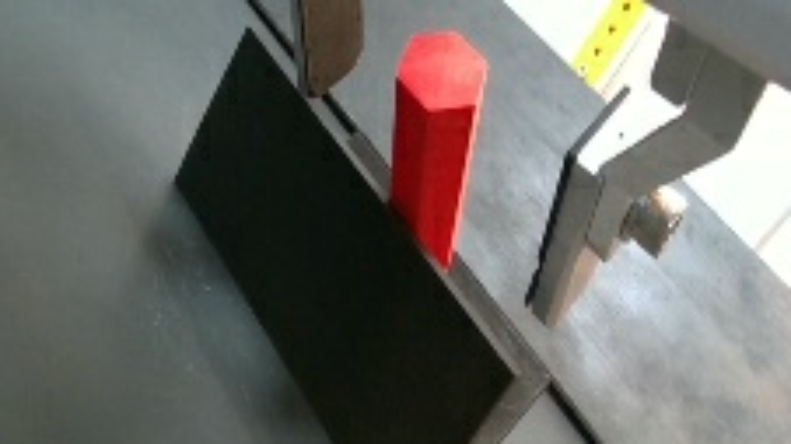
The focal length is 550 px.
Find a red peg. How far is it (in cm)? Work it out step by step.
Location: (442, 78)
Opposite edges: (395, 142), (471, 153)
Span in the image = √((471 − 395)² + (153 − 142)²) = 77 px
True span ≈ 2.5 cm
Depth = focal length × true span ÷ span in the image = 550 × 2.5 ÷ 77 = 17.9 cm
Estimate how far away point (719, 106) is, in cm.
11.0
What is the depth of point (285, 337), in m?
0.166
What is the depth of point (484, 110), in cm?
45.3
